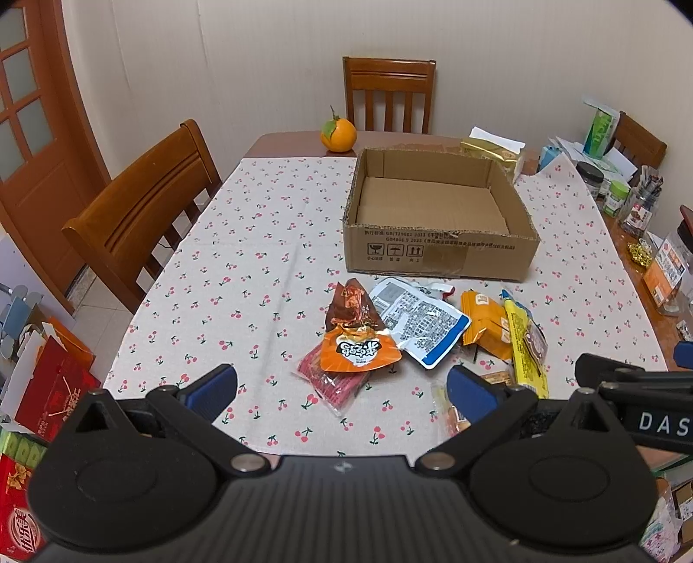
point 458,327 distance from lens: 12.3 inches
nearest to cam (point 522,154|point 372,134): point 522,154
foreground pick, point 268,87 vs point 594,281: point 594,281
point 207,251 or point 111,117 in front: point 207,251
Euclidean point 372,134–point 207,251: 20.2 inches
